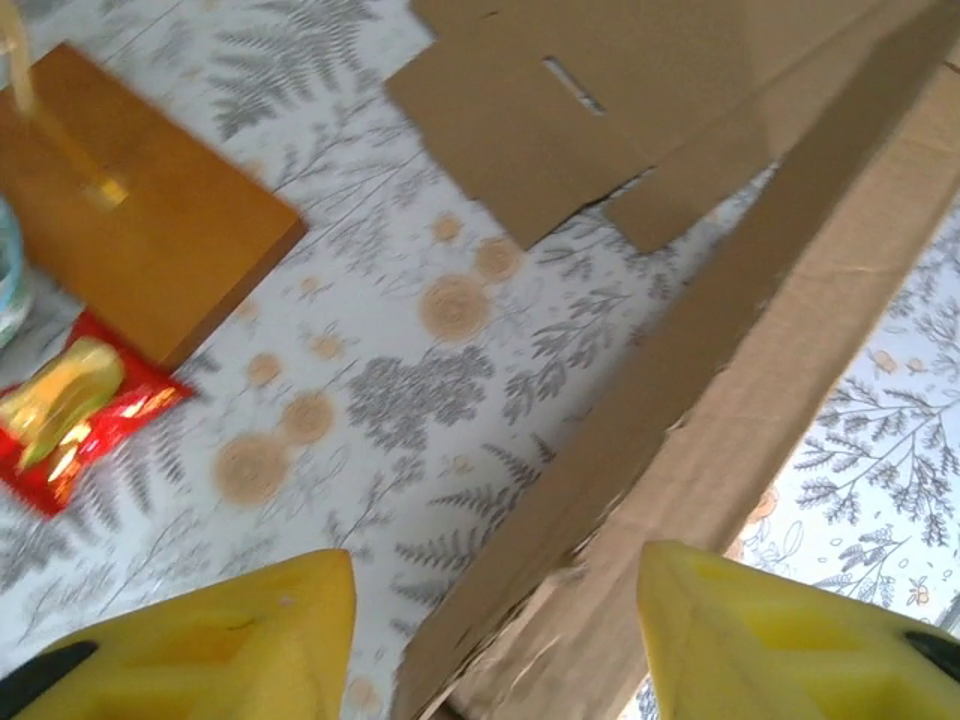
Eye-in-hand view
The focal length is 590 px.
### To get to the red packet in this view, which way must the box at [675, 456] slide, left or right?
left

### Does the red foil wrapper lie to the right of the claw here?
no

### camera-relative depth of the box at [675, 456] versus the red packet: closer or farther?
closer

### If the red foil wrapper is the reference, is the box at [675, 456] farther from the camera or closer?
closer

